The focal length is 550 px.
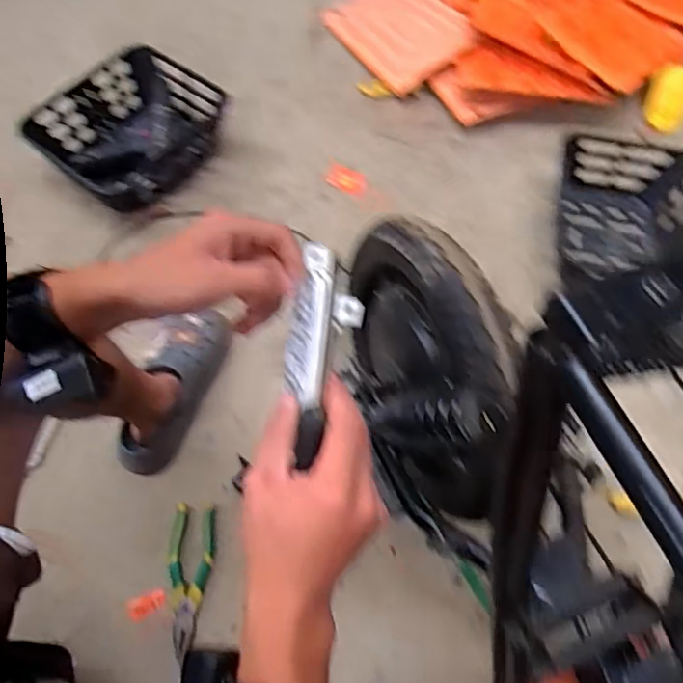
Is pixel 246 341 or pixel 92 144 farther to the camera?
pixel 92 144

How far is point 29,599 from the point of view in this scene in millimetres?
741

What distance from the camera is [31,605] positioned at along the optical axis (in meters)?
0.733

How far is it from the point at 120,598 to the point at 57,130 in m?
0.867

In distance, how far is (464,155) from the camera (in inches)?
46.45

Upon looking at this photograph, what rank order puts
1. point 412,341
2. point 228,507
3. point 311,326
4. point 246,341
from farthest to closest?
point 246,341 > point 228,507 > point 412,341 > point 311,326

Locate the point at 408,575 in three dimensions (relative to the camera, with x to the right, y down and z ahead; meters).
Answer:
(0.097, 0.338, 0.797)

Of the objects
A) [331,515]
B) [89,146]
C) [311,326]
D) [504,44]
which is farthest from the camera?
[504,44]

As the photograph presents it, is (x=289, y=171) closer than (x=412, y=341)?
No

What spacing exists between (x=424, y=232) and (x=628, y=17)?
112.9 cm

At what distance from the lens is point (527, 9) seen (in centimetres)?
126.9

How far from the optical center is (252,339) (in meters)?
0.919

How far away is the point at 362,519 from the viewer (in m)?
0.308

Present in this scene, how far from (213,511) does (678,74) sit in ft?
4.121

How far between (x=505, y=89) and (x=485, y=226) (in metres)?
0.316

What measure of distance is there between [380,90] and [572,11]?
1.602 feet

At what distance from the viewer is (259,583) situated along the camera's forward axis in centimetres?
30.2

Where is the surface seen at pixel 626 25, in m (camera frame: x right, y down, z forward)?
(0.668, -0.740, 1.293)

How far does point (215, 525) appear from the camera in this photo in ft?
2.682

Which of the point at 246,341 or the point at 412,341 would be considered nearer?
the point at 412,341

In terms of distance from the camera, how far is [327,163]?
118.1cm

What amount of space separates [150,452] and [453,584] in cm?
48.4

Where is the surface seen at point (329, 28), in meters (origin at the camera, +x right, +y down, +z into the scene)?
(-0.031, -0.803, 1.416)
